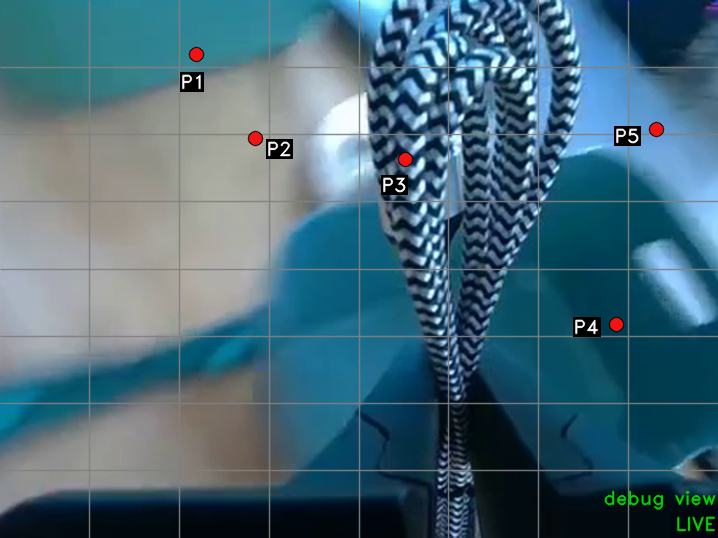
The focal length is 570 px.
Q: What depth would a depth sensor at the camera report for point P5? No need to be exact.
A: About 2274 mm
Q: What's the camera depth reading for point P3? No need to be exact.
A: About 69 mm
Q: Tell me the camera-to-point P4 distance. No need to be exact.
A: About 386 mm
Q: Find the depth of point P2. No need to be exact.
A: About 410 mm
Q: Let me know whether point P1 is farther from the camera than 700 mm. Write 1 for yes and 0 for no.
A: 0
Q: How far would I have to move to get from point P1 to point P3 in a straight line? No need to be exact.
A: About 362 mm
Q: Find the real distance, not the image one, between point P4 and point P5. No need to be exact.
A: About 2261 mm
